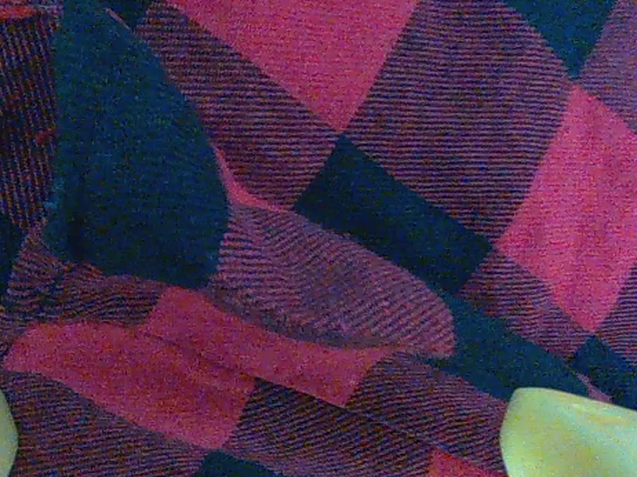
To center on the plaid cloth near x=334, y=195, the arm must translate right.
Counting only the direction the gripper points, the plaid cloth near x=334, y=195 is ahead of the jaw tips by 1.0 inches.
